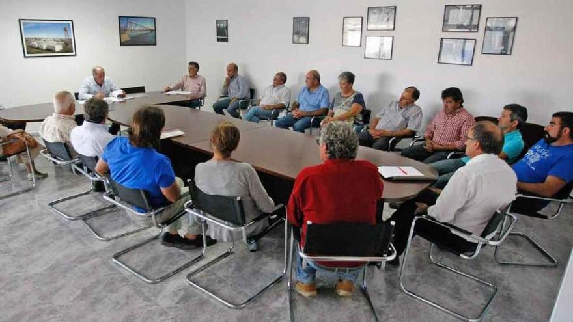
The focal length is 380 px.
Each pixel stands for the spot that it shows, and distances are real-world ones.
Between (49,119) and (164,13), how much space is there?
454cm

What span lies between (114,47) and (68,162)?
4206 mm

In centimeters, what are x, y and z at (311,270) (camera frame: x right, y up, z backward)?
(16, -70, -241)

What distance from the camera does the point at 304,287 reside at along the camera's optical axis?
2.43 metres

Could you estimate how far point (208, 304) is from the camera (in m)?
2.37

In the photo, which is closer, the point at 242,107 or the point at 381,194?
the point at 381,194

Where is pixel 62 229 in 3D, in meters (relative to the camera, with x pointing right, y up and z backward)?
(-1.87, -0.58, -3.17)

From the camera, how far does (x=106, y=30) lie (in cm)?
660

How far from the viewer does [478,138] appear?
222 cm

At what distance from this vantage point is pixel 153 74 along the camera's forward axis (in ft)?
24.3

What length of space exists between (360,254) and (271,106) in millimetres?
4017

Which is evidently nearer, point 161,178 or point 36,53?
point 161,178

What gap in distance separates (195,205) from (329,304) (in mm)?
1055

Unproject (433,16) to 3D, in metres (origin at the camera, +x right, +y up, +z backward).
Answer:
(1.80, 1.76, -4.62)

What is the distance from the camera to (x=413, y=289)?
8.39 feet

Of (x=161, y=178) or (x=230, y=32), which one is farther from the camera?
(x=230, y=32)

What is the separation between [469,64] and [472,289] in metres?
2.92

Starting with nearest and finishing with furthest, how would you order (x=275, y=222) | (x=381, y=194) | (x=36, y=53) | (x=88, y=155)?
1. (x=381, y=194)
2. (x=275, y=222)
3. (x=88, y=155)
4. (x=36, y=53)

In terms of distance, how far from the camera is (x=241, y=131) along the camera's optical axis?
3.62 m

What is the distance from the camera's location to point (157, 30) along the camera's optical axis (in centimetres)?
729

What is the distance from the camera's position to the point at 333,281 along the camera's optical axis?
260 centimetres

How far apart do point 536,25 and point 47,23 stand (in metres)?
6.68

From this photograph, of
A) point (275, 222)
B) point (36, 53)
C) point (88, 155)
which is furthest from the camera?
point (36, 53)
